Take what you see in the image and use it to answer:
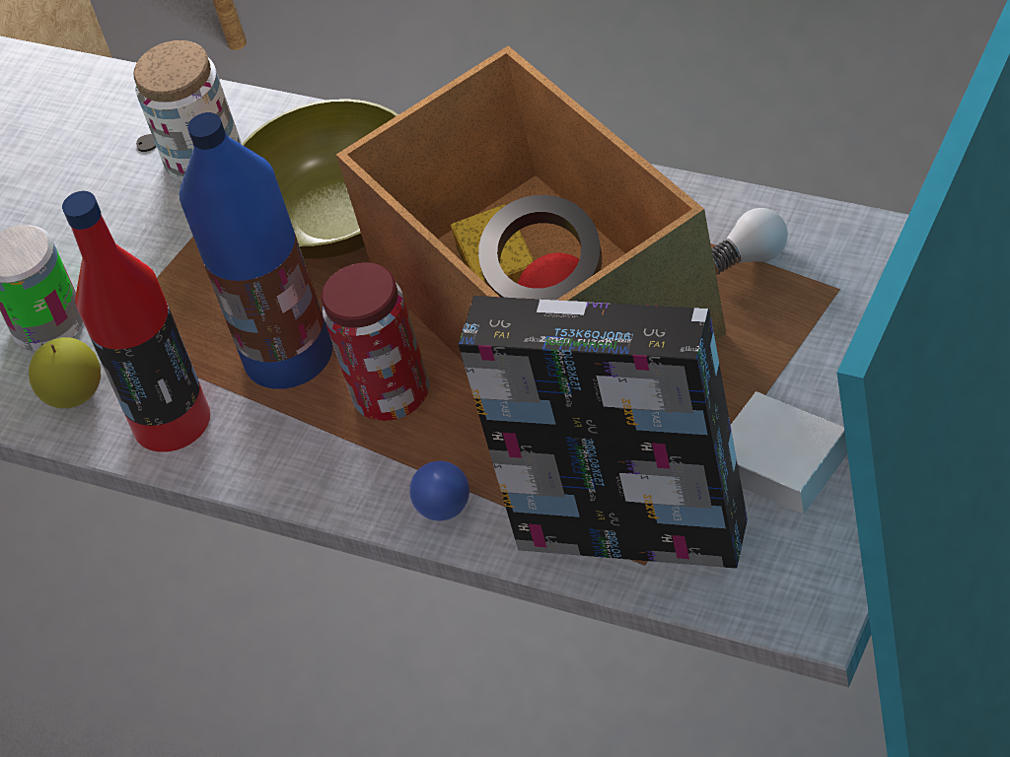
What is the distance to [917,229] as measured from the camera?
80.20 inches

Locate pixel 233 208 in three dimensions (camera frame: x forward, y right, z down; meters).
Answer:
(2.422, -0.240, -0.150)

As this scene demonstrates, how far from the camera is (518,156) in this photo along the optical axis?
2688mm

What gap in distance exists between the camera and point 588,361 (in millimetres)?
2195

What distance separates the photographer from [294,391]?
2.60 metres

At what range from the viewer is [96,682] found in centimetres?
331.5

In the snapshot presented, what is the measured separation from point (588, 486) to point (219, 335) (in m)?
0.50

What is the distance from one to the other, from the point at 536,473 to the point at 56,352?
21.00 inches

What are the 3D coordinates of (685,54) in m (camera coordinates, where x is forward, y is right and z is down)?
(3.835, 0.251, -0.452)

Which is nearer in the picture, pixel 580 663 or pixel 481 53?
pixel 580 663

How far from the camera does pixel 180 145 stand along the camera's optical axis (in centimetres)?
275.5

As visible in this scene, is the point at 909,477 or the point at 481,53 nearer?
the point at 909,477

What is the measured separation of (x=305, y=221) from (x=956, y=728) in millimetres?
810

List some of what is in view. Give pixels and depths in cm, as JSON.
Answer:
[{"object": "ball", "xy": [439, 490], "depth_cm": 242.8}, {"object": "box", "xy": [785, 451], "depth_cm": 240.5}]

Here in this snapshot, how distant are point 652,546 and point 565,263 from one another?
0.28 m

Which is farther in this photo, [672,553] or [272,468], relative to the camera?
[272,468]

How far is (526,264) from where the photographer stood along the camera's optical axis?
259.9 centimetres

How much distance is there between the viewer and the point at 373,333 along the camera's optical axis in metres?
2.45
